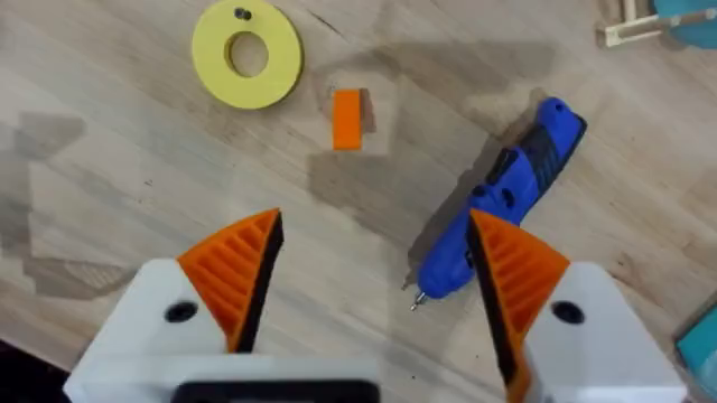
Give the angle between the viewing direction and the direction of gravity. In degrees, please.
17°.
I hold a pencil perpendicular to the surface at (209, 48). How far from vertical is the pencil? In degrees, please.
0°.
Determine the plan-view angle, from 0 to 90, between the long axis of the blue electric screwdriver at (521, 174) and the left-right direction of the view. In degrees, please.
55°.
